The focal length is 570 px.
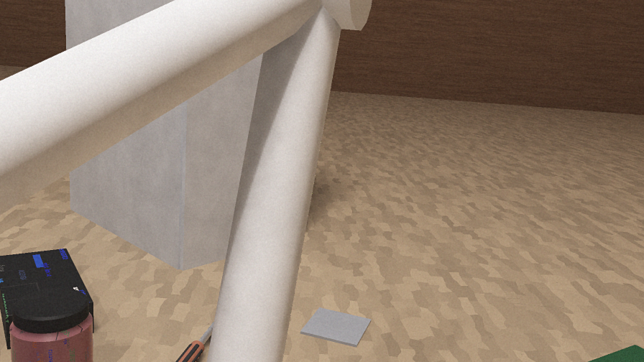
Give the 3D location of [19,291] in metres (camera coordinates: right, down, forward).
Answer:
(-0.342, 0.125, 0.648)

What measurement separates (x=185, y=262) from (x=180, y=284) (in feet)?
0.172

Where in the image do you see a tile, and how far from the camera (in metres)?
[336, 327], 0.703 metres

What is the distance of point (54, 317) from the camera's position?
476mm

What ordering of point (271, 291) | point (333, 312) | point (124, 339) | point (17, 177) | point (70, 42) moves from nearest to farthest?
point (17, 177), point (271, 291), point (124, 339), point (333, 312), point (70, 42)

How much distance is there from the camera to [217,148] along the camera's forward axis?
83.3 centimetres

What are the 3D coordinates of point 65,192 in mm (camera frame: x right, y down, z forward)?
(-522, 23, 1166)

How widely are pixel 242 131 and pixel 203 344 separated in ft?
1.141

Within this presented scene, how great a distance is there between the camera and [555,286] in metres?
0.892

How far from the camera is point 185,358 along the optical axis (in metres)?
0.585

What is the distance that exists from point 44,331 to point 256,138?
30.0cm

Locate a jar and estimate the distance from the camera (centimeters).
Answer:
[52,327], 47.6 centimeters

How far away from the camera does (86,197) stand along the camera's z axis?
3.322 ft

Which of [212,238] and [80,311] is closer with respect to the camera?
[80,311]

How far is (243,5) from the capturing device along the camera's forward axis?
10.20 inches

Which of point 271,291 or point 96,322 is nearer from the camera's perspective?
point 271,291

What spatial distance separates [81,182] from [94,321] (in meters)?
0.411

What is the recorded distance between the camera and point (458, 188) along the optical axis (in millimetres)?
1476

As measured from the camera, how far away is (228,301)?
11.57 inches
